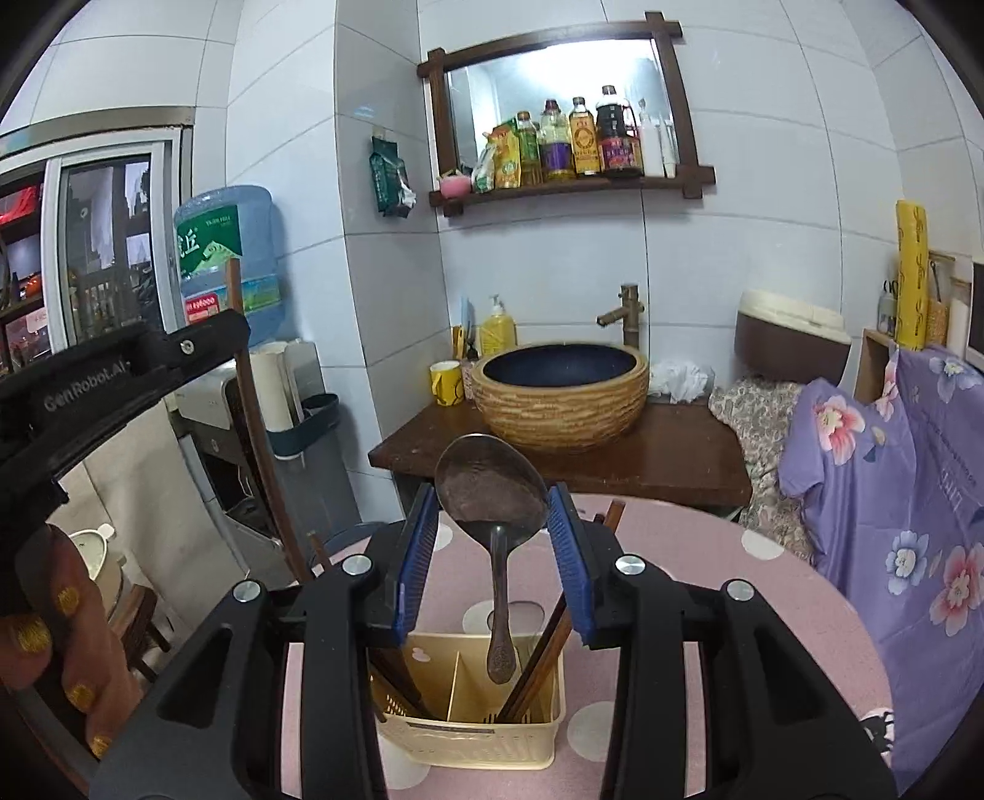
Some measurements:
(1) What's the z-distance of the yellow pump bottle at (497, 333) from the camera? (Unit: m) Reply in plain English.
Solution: Looks like 1.017 m.
